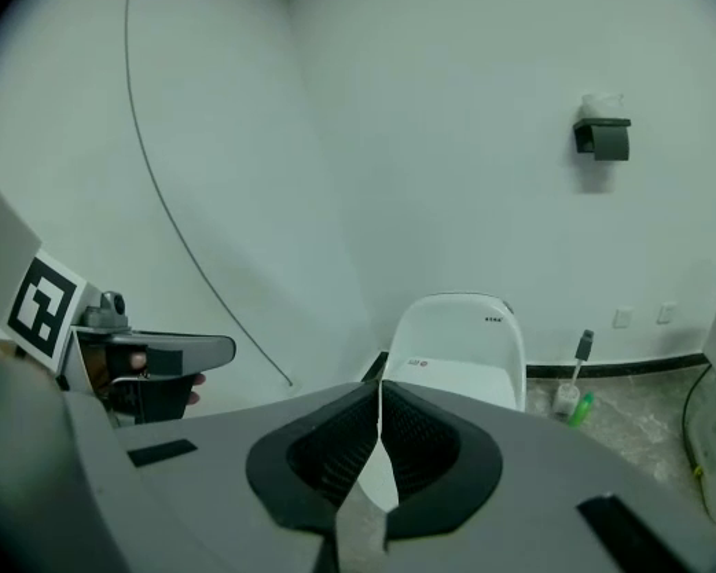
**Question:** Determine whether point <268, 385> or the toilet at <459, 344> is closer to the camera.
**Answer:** The toilet at <459, 344>.

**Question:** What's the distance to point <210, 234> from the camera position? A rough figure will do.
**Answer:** ~525 mm.

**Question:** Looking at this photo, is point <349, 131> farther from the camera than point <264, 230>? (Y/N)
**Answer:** Y.

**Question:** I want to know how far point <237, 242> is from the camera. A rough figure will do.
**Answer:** ~590 mm.

